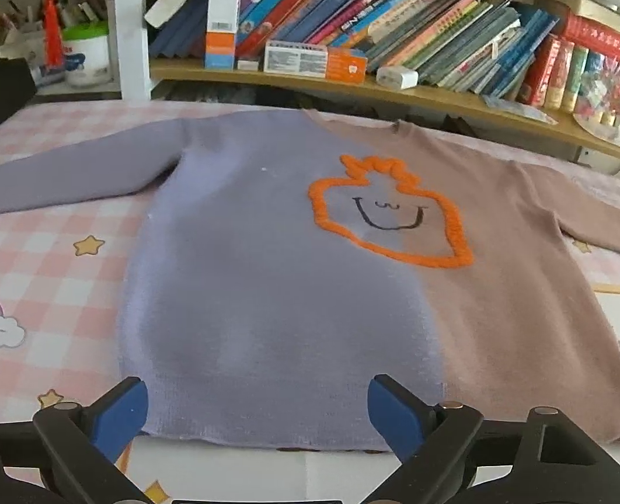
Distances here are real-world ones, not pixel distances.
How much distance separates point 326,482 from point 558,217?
1.257 ft

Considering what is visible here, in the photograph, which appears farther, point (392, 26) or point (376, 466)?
point (392, 26)

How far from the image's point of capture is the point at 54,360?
0.227m

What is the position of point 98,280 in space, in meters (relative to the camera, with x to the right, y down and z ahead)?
(-0.149, 0.019, 0.285)

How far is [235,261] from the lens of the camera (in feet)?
0.990

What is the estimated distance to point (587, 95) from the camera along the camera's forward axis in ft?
1.984

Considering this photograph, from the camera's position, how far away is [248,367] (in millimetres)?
236

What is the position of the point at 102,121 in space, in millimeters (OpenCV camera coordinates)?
(-265, -175, 505)

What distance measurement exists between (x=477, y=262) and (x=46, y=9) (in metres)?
0.650

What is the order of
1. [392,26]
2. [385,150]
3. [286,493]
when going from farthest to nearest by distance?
[392,26], [385,150], [286,493]

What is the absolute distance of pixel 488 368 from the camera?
26.0cm

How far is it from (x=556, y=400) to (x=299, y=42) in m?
0.577

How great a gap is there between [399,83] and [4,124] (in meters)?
0.571

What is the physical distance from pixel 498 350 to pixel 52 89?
735 mm

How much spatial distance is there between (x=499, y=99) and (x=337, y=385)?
614 millimetres

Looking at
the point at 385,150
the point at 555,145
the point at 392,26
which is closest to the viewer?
the point at 385,150

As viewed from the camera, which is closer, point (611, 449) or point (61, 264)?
point (611, 449)

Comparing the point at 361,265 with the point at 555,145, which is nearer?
the point at 361,265

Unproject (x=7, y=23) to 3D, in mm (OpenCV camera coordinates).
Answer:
(-522, -426, 566)

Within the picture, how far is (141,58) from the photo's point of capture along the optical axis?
0.536 meters

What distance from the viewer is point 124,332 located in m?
0.234

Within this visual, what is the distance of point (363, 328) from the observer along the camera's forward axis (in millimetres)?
266

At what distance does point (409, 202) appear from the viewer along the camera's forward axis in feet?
1.340
